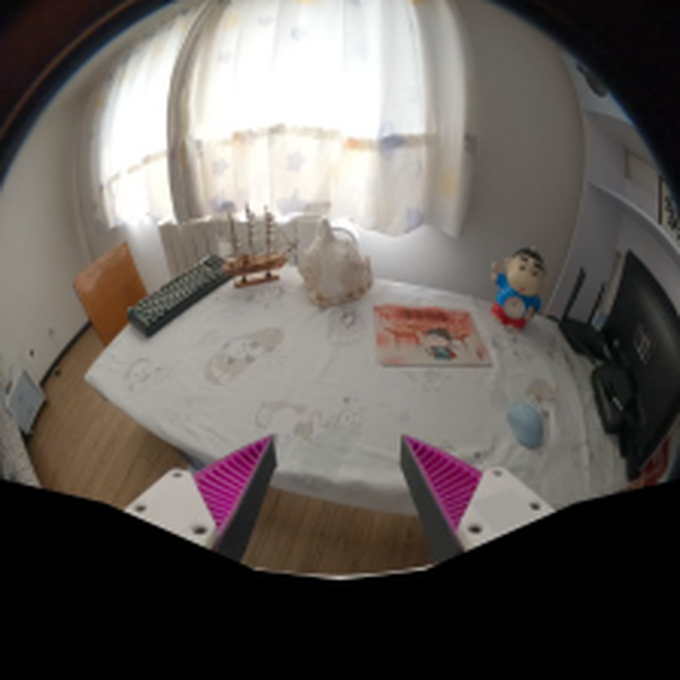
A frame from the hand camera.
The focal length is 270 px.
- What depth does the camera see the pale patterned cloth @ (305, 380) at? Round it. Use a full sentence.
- The pale patterned cloth @ (305, 380) lies at roughly 0.48 m from the camera.
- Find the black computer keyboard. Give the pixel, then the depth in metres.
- (177, 295), 0.60 m
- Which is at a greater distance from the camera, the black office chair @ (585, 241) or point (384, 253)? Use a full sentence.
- I can't see the black office chair here.
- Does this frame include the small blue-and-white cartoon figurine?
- Yes.
